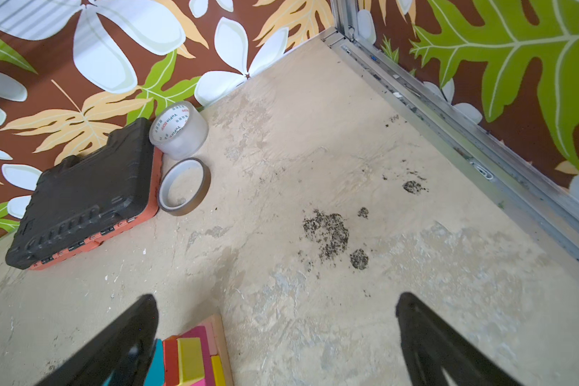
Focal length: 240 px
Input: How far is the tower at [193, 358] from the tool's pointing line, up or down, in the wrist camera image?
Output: 141 mm down
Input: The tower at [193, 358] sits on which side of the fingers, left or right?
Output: left
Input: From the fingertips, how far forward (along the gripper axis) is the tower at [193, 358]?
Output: ~56 mm
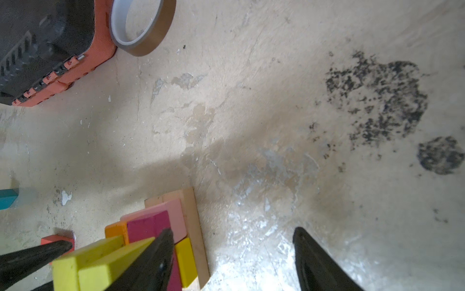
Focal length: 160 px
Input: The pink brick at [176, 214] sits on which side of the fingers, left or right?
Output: left
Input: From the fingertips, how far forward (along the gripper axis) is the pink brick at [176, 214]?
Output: ~33 mm
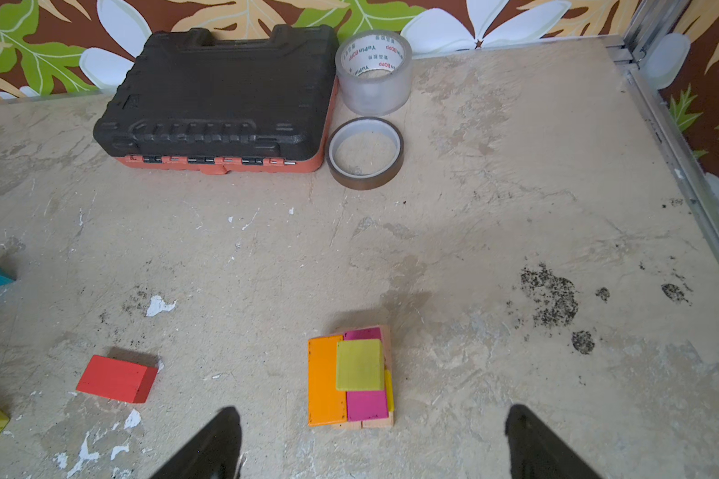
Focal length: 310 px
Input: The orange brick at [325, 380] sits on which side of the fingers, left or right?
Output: left
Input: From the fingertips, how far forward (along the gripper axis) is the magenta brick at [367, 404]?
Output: ~89 mm
